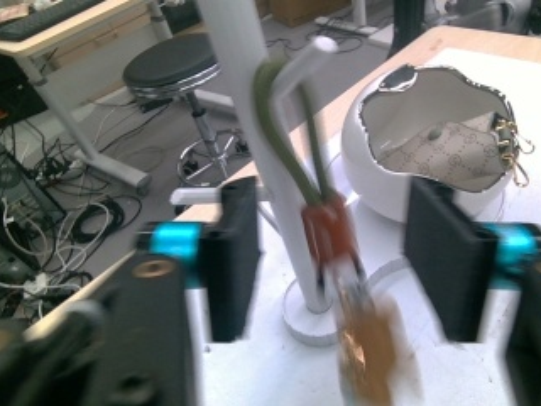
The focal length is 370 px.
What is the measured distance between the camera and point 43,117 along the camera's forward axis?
2.188 m

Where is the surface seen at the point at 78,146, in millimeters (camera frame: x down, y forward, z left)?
(-240, 1624, 809)

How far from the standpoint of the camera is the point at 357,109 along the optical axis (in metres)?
0.271

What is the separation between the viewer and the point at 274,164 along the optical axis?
17.9 centimetres

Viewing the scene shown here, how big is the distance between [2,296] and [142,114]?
42.65 inches

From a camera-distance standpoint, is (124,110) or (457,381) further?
(124,110)

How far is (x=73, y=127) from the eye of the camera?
1.560 meters

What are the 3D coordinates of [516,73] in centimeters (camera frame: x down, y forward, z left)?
(-16.5, 44.0, -31.4)

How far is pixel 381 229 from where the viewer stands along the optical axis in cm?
30.5

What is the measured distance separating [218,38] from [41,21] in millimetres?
1270

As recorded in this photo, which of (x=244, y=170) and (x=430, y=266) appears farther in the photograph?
(x=244, y=170)

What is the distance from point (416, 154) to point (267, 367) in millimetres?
194

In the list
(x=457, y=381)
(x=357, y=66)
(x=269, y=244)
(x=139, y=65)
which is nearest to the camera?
(x=457, y=381)

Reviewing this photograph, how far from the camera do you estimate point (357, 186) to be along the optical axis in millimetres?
279

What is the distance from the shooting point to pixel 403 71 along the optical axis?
27.5 cm

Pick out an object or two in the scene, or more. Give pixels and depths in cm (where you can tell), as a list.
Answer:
- blurred brown tag [369, 344]
- keychain [330, 232]: 13.6 cm
- patterned pouch [450, 156]: 25.3 cm
- hook [298, 71]: 12.7 cm

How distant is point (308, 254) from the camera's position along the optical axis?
227 millimetres

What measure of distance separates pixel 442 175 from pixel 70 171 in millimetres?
1800
